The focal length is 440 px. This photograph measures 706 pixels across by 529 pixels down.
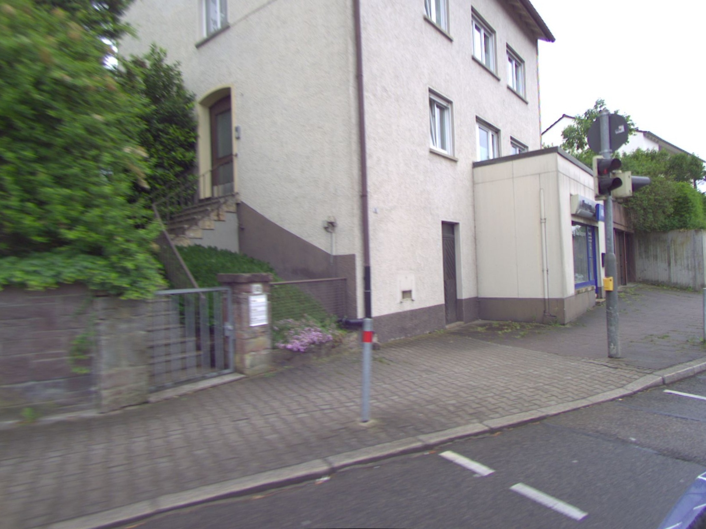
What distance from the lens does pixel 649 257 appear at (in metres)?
20.5

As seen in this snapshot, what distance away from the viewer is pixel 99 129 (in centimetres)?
498

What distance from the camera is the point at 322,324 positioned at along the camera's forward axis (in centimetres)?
685

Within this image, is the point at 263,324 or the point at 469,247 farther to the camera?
the point at 469,247

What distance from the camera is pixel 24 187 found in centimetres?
427

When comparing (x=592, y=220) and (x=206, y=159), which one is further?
(x=592, y=220)

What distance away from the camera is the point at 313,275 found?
314 inches

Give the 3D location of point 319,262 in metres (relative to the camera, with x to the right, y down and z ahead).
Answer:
(-0.60, -0.02, 7.90)

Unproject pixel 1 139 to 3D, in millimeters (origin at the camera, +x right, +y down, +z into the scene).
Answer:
(-3200, -1103, 4032)

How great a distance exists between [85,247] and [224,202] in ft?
16.2

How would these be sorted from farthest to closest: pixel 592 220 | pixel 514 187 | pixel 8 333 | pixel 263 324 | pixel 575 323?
pixel 592 220, pixel 514 187, pixel 575 323, pixel 263 324, pixel 8 333

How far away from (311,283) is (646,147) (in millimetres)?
22721

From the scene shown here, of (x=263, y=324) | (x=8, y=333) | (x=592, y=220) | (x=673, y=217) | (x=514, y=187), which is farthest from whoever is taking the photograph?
(x=673, y=217)

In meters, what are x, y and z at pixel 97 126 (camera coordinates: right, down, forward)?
(-2.67, -1.39, 4.61)

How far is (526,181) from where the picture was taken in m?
10.3

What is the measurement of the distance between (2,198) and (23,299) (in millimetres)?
945

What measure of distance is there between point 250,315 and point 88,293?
191 centimetres

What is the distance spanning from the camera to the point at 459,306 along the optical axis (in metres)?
10.5

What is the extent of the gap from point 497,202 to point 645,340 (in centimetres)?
446

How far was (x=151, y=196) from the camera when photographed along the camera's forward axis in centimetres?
968

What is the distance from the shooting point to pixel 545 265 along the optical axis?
396 inches

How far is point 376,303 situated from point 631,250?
18.2 m
